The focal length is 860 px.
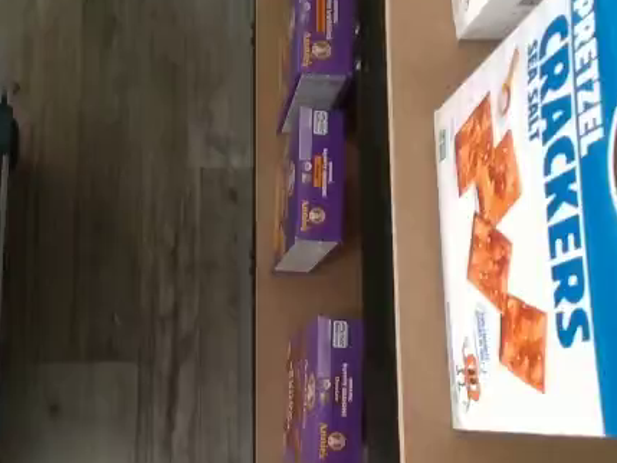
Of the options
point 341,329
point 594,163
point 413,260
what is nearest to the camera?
point 594,163

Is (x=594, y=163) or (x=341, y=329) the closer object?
(x=594, y=163)

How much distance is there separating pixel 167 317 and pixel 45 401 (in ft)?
0.560

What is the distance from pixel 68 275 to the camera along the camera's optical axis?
1.062 meters

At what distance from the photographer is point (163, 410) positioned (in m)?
1.045

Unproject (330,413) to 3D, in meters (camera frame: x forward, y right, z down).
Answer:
(0.801, 0.020, 0.166)

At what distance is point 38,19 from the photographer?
1.128 metres

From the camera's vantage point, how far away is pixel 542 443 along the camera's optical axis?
1.215ft

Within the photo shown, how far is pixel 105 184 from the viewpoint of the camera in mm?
1094

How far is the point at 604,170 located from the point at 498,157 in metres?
0.075

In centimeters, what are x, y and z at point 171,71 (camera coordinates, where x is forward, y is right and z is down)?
(114.0, -18.1, -21.2)

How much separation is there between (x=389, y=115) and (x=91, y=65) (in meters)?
0.811

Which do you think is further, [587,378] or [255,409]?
[255,409]

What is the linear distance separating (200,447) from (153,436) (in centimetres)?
5.8

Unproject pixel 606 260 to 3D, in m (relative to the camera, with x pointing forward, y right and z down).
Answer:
(0.240, 0.082, 0.008)

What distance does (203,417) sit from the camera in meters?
1.051

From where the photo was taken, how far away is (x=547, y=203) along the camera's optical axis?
0.275 m

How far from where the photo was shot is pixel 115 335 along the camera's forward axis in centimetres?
105.5

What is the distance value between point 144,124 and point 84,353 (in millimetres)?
299

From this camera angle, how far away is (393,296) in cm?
38.5

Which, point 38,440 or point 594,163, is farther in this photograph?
point 38,440

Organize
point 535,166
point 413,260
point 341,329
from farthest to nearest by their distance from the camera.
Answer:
point 341,329 > point 413,260 > point 535,166

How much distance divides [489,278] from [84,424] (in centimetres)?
80.8
